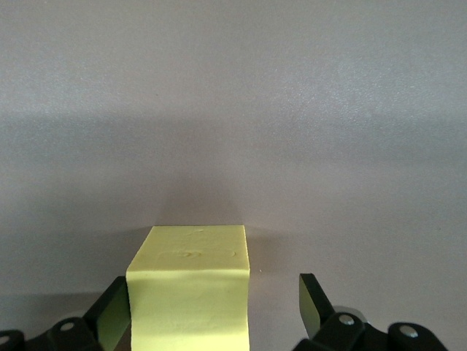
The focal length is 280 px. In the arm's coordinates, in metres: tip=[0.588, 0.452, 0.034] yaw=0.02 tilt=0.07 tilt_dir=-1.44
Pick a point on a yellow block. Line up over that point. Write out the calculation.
Yellow block: pixel (188, 272)
Where the gripper would land: (216, 279)
Error right in the image ≈ -0.012 m
Error up in the image ≈ 0.019 m
Image right, in the arm's axes = (cos(yaw), sin(yaw)) = (cos(0.02), sin(0.02)) = (1.000, 0.020)
Image up, in the arm's axes = (-sin(yaw), cos(yaw)) = (-0.020, 1.000)
Move = error right · image right + error up · image up = -0.012 · (1.000, 0.020) + 0.019 · (-0.020, 1.000) = (-0.012, 0.019) m
New position = tip + move = (0.588, 0.452) + (-0.012, 0.019) = (0.576, 0.471) m
Length of the move = √((-0.012)² + 0.019²) = 0.022 m
Already lined up (within 0.02 m)? 0.022 ≥ 0.02, so no
